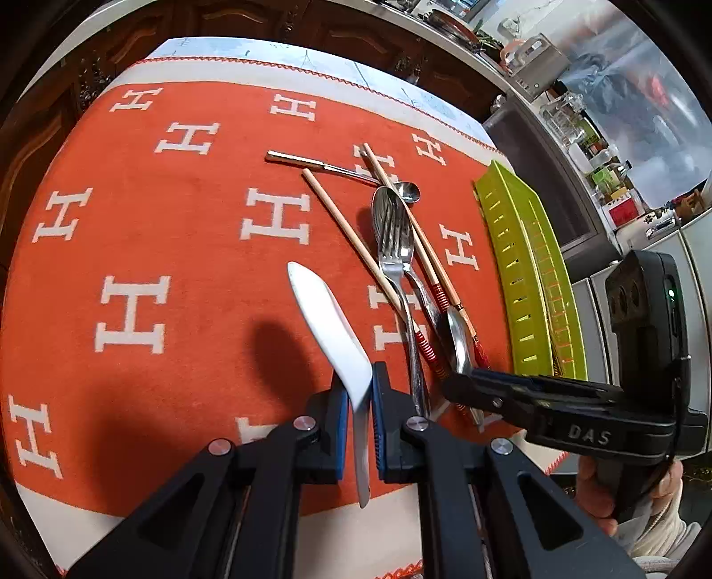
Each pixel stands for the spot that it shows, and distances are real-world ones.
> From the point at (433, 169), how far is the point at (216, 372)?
Roughly 0.300 meters.
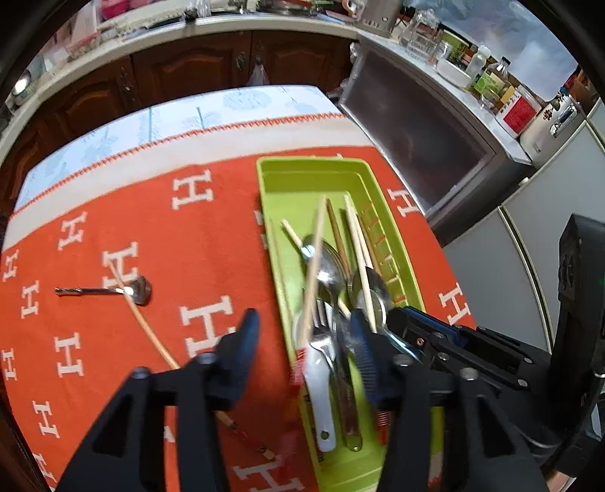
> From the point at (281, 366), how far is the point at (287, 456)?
Roughly 0.087 meters.
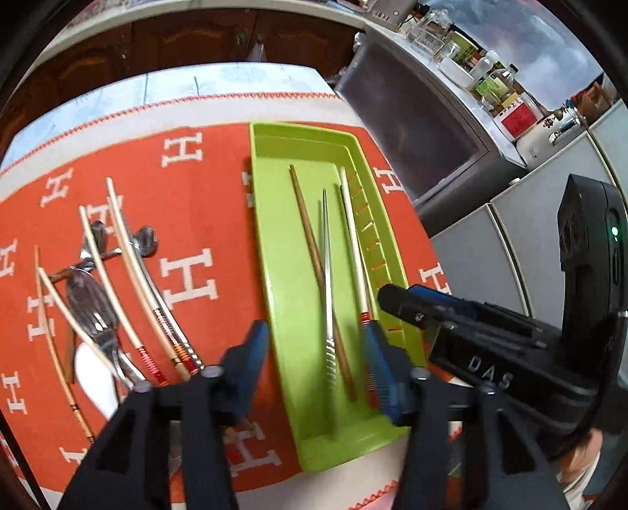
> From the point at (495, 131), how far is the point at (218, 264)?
Roughly 0.670 meters.
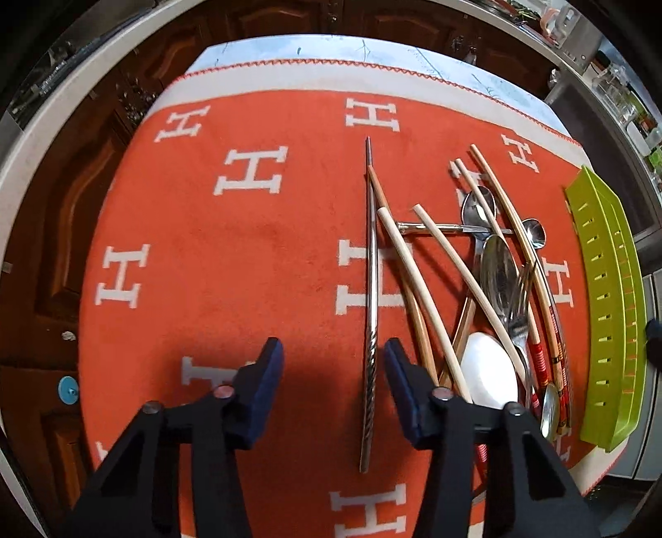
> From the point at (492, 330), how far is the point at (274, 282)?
Roughly 0.142 meters.
